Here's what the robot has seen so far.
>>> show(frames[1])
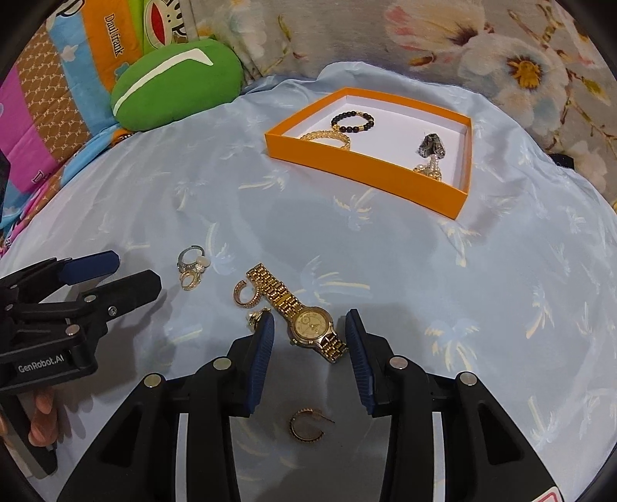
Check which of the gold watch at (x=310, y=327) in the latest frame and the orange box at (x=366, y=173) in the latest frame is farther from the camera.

the orange box

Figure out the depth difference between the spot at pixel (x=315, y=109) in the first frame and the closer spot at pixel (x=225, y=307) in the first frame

around 14.4 cm

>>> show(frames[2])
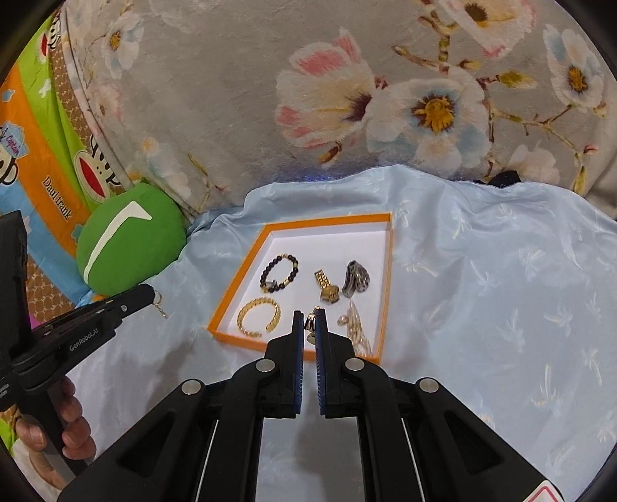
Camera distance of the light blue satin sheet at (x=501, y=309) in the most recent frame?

around 19.8 cm

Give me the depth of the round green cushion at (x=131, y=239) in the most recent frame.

around 46.3 cm

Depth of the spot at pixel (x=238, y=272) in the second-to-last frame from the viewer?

around 14.9 cm

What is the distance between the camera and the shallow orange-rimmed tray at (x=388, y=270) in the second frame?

around 26.8 cm

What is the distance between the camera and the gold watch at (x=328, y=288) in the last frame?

around 29.1 cm

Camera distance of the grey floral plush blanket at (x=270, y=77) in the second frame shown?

around 29.1 cm

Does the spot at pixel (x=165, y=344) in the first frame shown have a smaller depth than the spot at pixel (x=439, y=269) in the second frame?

yes

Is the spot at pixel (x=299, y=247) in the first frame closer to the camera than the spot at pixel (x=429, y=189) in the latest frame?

yes

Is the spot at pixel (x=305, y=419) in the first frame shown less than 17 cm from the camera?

yes

